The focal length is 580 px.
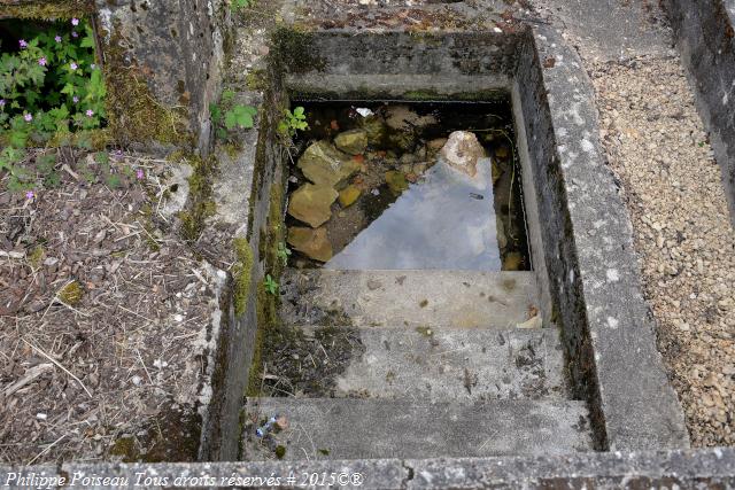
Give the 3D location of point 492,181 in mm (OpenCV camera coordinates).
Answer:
(1075, -545, 5008)

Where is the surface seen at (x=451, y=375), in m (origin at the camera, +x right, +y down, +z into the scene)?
(0.51, 0.79, 3.52)

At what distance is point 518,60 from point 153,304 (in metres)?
3.59

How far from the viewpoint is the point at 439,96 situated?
17.3ft

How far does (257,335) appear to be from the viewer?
3.59m

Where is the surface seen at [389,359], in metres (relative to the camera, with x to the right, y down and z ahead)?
(0.14, 0.71, 3.58)

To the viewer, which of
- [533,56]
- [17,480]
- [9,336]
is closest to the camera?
[17,480]

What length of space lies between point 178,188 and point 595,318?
2383 millimetres

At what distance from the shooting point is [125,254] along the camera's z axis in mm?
2865

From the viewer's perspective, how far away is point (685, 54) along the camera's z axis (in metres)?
4.48

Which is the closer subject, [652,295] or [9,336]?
[9,336]

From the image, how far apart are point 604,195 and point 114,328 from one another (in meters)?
2.89

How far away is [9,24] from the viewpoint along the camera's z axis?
11.3ft

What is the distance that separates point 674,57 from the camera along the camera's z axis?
457 cm

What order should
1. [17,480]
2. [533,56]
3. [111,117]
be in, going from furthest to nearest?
[533,56] > [111,117] > [17,480]

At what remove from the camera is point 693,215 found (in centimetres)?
373

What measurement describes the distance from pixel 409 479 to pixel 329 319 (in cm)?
219

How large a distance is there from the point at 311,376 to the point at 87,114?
1974 mm

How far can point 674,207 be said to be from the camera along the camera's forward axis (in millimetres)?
3742

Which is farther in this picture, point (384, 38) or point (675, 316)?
point (384, 38)

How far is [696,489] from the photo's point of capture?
1895 mm

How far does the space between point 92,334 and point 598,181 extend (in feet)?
9.91
